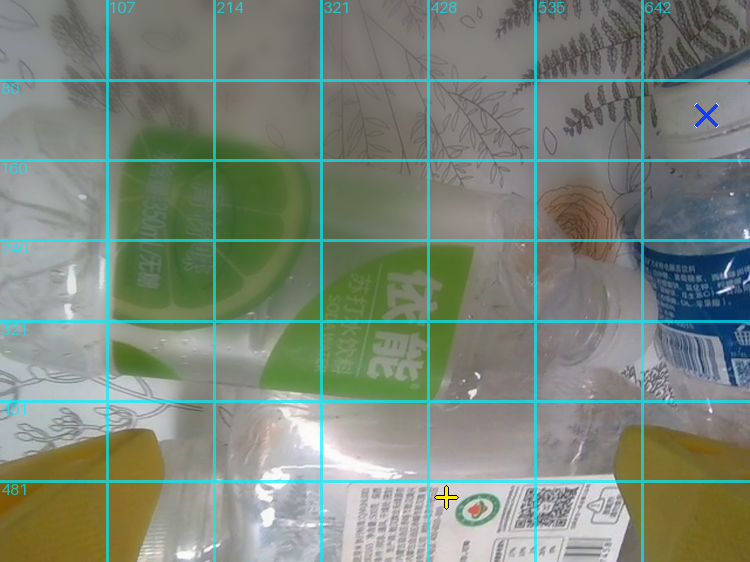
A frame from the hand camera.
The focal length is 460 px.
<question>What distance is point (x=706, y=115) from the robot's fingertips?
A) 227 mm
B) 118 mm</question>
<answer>B</answer>
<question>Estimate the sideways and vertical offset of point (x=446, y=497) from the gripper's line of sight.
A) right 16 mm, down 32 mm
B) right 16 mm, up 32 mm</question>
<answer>A</answer>
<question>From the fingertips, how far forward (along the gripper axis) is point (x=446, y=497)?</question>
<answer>14 mm</answer>
